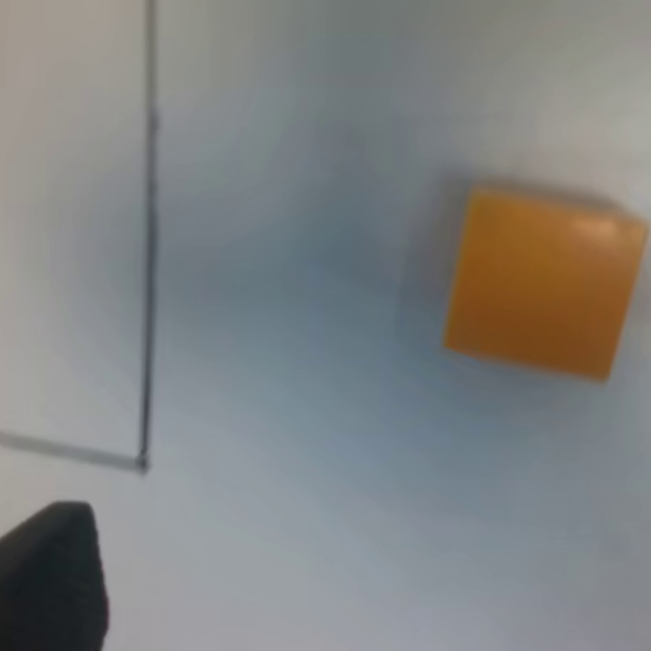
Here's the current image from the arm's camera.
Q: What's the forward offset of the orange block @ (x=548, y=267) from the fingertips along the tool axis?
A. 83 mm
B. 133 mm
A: A.
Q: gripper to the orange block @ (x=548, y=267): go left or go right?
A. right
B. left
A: A.
